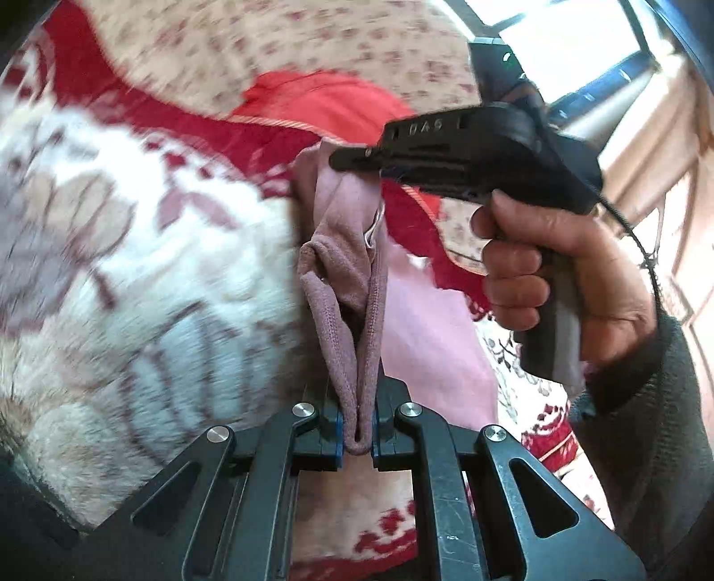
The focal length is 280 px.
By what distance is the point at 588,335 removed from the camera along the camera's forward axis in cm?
11.9

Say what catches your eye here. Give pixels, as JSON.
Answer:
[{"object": "window", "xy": [576, 45]}, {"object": "small mauve-pink garment", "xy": [344, 286]}]

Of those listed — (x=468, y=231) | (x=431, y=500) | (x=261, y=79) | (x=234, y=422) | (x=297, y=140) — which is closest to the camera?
(x=431, y=500)

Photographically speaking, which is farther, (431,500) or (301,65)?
(301,65)

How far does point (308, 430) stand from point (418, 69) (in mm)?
624

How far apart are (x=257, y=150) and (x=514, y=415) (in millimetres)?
613

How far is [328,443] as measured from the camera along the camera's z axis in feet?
0.234

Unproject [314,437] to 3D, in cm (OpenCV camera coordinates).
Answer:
(-1.2, 4.3, 7.4)

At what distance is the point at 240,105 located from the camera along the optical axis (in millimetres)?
347

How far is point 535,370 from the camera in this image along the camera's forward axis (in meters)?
0.139

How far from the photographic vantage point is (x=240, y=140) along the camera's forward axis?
249mm

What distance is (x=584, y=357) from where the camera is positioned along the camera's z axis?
0.121 metres

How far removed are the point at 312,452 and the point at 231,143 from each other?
0.286 metres

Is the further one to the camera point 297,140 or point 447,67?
point 447,67

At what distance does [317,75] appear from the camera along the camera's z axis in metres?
0.339

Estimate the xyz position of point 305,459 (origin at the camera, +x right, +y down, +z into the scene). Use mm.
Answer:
(-14, 47, 67)

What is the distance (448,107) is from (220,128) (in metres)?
0.490

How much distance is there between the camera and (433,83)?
0.444 meters
